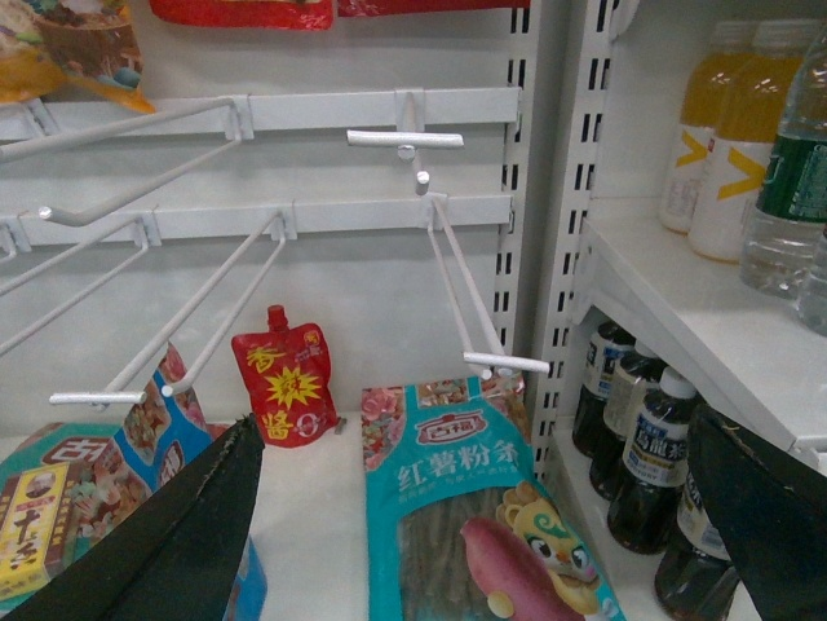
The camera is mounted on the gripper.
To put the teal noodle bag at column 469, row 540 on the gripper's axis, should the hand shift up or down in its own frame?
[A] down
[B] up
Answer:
[A] down
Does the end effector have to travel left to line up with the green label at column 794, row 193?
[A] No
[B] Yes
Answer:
[A] No
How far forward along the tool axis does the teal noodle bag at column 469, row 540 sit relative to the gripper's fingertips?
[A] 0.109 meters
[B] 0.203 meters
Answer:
[B] 0.203 meters
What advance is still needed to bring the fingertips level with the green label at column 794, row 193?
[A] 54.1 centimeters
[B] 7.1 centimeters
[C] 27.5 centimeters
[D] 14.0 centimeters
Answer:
[C] 27.5 centimeters
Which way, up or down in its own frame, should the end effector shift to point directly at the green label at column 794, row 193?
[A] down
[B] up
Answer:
[A] down
